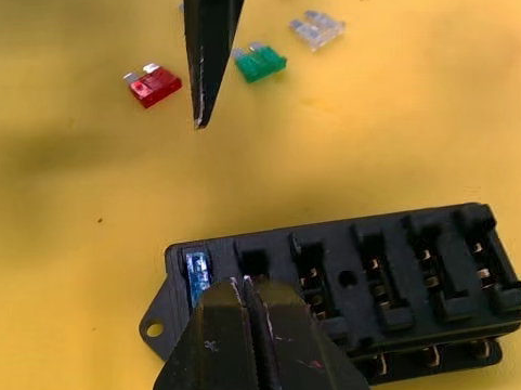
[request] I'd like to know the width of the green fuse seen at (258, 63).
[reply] Somewhere near 1.9 cm.
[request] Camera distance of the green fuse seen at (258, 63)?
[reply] The green fuse seen at (258, 63) sits about 17.4 cm away.
